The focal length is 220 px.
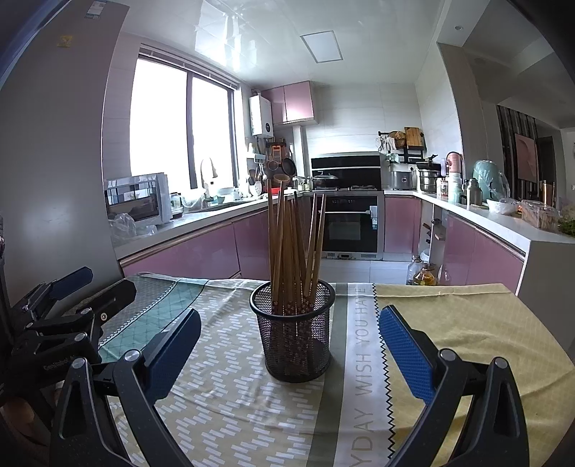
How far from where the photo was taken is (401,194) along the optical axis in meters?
2.058

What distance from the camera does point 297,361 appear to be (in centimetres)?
21.3

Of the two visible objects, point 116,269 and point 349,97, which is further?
point 349,97

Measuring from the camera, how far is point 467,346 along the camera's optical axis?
20.3cm

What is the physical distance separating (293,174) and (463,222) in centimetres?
238.6

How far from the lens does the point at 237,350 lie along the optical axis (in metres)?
0.279

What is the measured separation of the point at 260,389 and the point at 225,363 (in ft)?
0.217

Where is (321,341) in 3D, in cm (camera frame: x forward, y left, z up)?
(21.7, -3.4, -9.8)

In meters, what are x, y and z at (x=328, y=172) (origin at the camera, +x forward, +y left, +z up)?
(2.622, -0.496, 0.952)

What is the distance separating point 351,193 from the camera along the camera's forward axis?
2.262 meters

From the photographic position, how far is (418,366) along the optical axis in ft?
0.214

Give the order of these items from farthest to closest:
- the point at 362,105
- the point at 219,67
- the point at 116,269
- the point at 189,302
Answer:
the point at 362,105 > the point at 219,67 > the point at 116,269 > the point at 189,302

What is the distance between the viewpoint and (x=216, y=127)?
2036 millimetres

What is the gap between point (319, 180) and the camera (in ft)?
8.312

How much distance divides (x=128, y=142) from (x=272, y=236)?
142.7 cm

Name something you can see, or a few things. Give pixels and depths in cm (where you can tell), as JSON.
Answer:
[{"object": "oven", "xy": [348, 226], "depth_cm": 240.2}, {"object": "black mesh holder", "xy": [293, 341]}, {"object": "patterned cloth", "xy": [230, 402], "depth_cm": 19.2}]

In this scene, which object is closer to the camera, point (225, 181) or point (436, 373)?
point (436, 373)

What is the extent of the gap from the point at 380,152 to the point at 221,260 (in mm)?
2349
